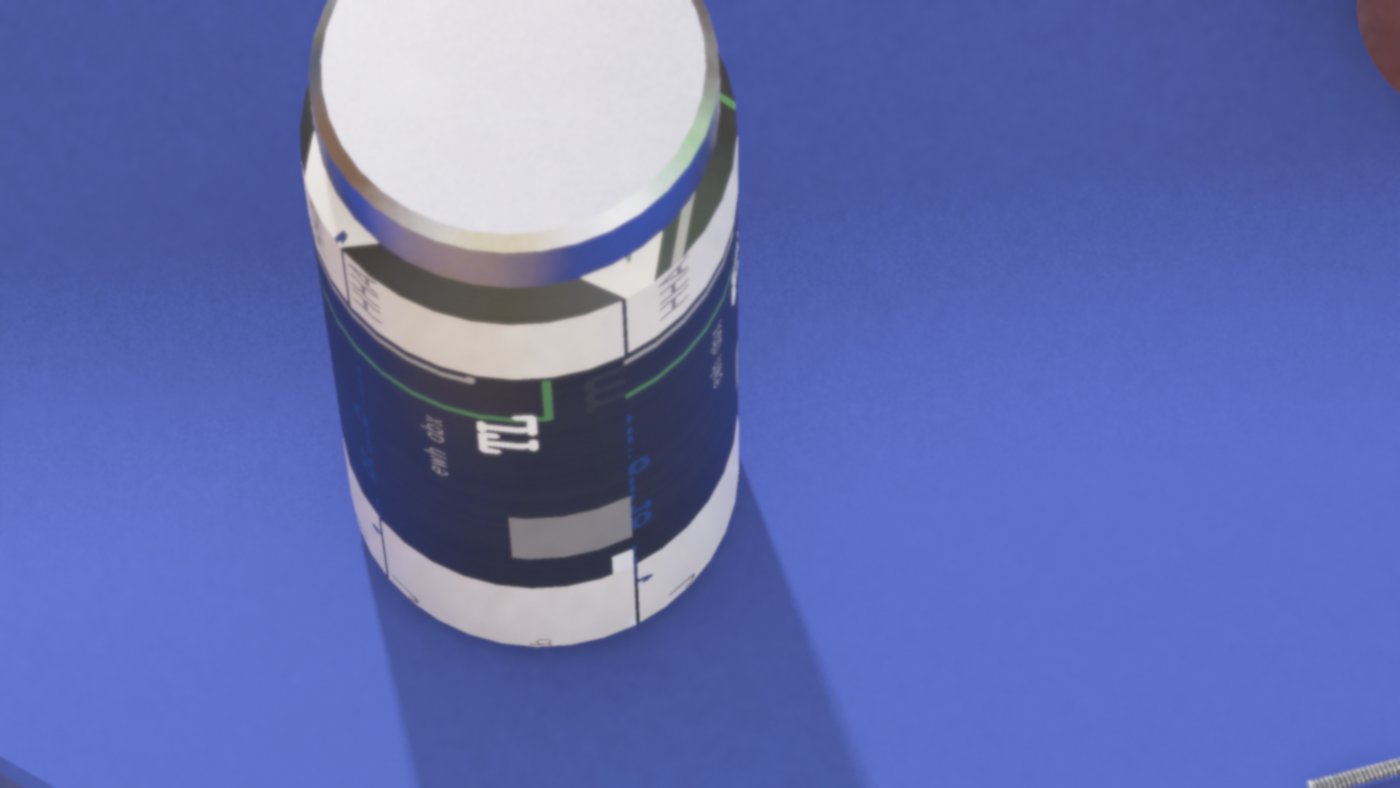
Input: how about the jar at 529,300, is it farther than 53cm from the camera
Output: Yes
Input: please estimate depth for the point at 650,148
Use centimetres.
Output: Relative to the camera, the point at 650,148 sits at a depth of 80.0cm.
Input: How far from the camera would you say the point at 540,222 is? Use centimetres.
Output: The point at 540,222 is at a depth of 79.5cm.
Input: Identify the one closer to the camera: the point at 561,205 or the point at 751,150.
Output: When the point at 561,205 and the point at 751,150 are compared by distance to the camera, the closer is the point at 561,205.
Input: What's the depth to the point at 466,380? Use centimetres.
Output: The image puts the point at 466,380 at a depth of 82.9cm.
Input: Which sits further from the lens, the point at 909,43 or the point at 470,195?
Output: Given the point at 470,195 and the point at 909,43, the farther one from the lens is the point at 909,43.
